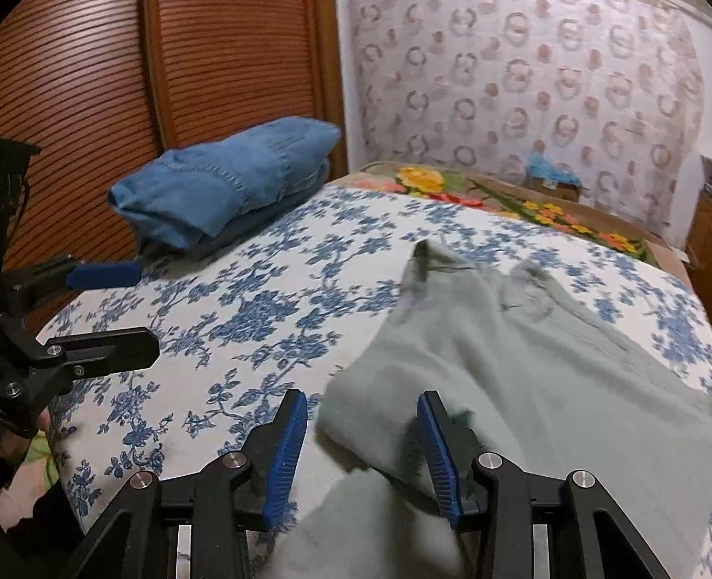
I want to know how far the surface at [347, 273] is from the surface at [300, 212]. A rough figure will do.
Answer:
About 0.2 metres
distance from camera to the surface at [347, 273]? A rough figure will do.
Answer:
About 0.3 metres
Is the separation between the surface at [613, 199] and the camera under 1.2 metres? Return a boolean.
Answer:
False
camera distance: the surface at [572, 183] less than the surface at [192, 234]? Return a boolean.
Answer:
False
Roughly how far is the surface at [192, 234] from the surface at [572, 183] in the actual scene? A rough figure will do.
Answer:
About 1.9 metres
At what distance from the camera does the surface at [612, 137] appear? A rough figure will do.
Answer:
About 1.4 metres
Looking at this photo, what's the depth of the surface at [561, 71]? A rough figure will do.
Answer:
About 1.4 metres
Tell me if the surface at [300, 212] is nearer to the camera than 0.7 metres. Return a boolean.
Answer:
True
